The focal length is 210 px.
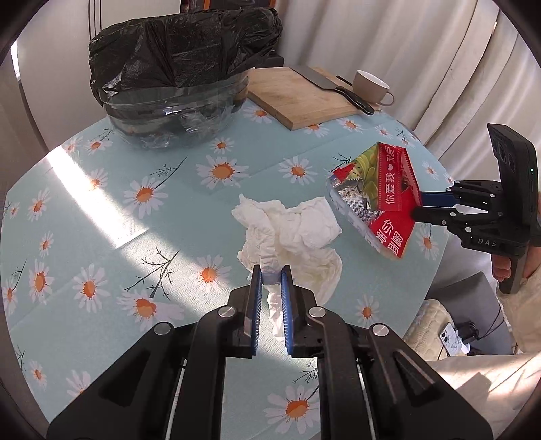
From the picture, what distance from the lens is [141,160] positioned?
0.246 m

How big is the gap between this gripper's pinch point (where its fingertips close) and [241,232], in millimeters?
98

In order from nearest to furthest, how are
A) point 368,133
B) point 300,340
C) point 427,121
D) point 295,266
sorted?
1. point 300,340
2. point 295,266
3. point 368,133
4. point 427,121

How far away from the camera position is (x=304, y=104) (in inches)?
14.27

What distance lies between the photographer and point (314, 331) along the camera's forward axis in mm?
71

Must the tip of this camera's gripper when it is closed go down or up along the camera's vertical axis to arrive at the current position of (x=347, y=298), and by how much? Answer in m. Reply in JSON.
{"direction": "down", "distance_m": 0.050}

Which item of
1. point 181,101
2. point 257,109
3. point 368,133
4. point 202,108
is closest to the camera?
point 181,101

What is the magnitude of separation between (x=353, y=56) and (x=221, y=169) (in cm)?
90.5

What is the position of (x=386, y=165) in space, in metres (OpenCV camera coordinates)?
(0.115, -0.053, 0.177)

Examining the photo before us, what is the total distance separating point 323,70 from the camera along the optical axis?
1.762 feet

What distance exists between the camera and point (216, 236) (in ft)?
0.704

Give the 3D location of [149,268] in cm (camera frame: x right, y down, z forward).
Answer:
(-12.2, 4.9, 18.2)

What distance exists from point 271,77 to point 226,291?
46.4 centimetres

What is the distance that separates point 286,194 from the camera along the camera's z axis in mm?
259

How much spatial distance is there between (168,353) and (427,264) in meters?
0.339

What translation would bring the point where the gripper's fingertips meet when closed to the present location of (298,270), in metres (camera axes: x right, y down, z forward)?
(0.019, -0.002, 0.004)

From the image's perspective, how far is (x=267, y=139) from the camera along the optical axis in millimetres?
307

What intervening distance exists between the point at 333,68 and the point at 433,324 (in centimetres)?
118.3

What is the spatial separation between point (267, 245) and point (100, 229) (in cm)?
21.0

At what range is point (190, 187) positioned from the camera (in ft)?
0.783

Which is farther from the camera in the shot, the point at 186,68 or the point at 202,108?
the point at 202,108

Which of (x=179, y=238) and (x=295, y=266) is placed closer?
(x=295, y=266)

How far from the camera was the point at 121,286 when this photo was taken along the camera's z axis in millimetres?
165

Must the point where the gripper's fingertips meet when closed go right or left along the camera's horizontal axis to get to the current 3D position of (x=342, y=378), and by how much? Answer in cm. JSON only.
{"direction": "right", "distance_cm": 2.1}

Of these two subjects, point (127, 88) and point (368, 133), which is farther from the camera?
point (368, 133)

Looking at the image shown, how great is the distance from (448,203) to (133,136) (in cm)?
41.2

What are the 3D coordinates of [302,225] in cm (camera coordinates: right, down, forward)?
(2.0, 0.3, 12.7)
